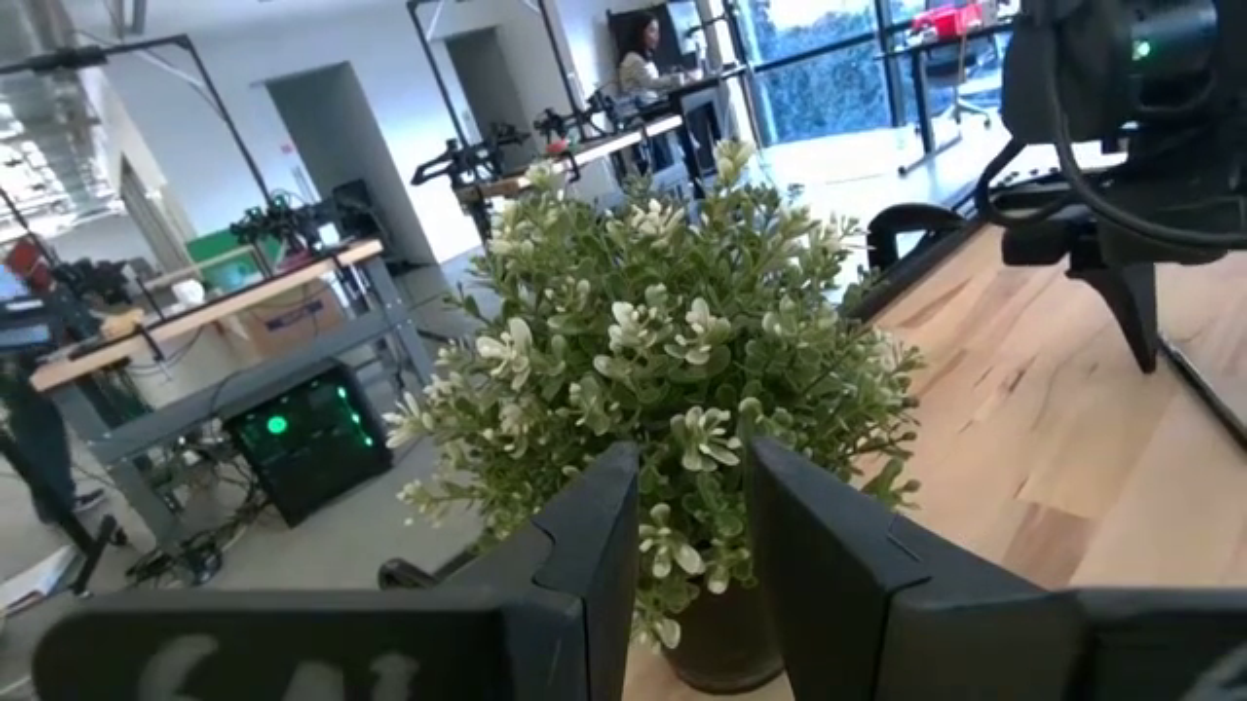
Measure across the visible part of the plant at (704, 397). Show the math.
Physical size ≈ 16.3 cm
Endpoints: (474, 267), (894, 505)
Apparent size = √((894 − 474)² + (505 − 267)²) = 483 px
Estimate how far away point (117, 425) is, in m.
2.27
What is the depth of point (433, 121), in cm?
481.3
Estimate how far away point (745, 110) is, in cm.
456.9
